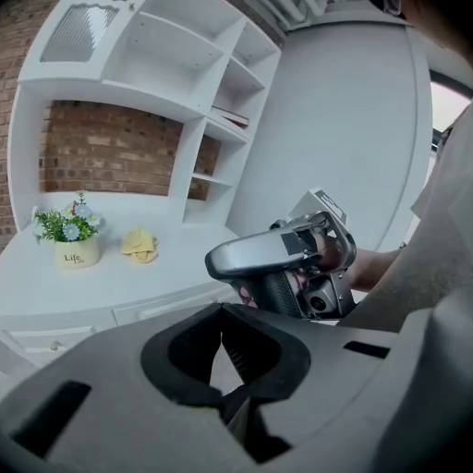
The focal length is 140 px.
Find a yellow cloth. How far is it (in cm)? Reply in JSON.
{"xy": [139, 244], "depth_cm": 37.7}
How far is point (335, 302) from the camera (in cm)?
10.4
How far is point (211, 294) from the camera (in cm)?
45.4
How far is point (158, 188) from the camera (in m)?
0.808
